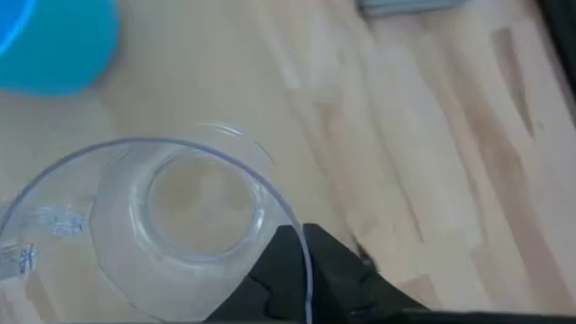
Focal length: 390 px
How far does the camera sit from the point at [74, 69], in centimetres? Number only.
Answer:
19.4
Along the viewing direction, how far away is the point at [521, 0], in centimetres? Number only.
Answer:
38.6
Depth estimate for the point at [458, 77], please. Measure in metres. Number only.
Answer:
0.387
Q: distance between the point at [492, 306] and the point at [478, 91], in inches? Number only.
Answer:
8.3
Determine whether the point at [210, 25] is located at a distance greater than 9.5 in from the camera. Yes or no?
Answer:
Yes.
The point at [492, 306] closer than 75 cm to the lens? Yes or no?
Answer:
Yes.
